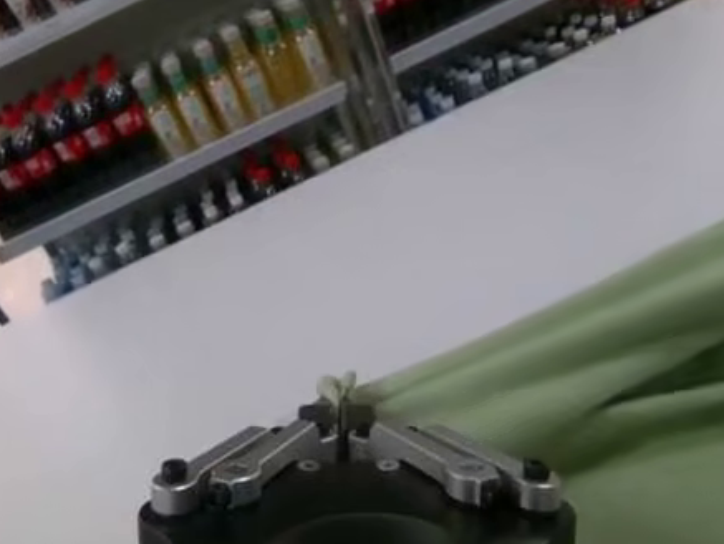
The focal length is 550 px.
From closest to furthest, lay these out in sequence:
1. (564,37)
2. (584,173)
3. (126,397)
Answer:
(126,397) < (584,173) < (564,37)

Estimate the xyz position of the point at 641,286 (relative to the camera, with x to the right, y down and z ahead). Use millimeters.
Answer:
(144, 7, 299)

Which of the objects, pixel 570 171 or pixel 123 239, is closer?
pixel 570 171

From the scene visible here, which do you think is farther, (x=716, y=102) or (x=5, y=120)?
(x=5, y=120)

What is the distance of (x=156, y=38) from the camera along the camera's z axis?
137.4cm

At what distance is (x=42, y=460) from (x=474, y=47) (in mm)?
1488

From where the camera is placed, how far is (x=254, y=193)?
1323 millimetres

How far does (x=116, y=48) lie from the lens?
135.5cm

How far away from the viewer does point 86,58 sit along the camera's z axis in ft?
4.393

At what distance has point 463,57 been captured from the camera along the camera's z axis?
59.47 inches

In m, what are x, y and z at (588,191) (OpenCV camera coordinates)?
(0.154, -0.055, 0.393)

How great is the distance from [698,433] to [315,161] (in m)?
1.165

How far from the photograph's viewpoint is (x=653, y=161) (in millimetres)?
394

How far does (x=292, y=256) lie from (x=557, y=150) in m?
0.230

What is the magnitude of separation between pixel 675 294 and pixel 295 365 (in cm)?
20.8

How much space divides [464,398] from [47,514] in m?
0.249

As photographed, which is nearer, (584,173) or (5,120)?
(584,173)

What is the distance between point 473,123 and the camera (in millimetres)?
557

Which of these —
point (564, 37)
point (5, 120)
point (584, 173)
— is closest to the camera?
point (584, 173)

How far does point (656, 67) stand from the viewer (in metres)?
0.519

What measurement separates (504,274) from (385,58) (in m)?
0.922

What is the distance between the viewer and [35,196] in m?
1.156

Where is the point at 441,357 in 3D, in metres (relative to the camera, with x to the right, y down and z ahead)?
(0.042, 0.046, 0.303)
